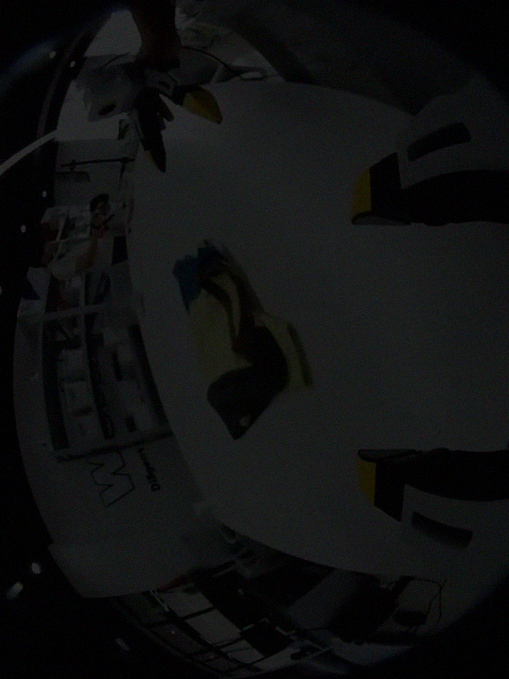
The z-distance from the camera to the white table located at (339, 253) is 191 millimeters.
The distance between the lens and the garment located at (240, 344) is 280 millimeters.
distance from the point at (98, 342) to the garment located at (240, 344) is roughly 3140 millimeters
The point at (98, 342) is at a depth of 2577 millimeters.
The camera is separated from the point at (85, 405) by 1606 millimeters.
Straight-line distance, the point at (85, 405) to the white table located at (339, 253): 2310 millimeters.
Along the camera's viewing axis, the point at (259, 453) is 359 millimeters out.
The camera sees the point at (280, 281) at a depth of 261 millimeters.
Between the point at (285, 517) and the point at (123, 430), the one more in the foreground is the point at (285, 517).
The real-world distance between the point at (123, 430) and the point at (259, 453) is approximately 2500 millimeters.
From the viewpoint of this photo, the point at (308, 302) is 233 millimeters away.
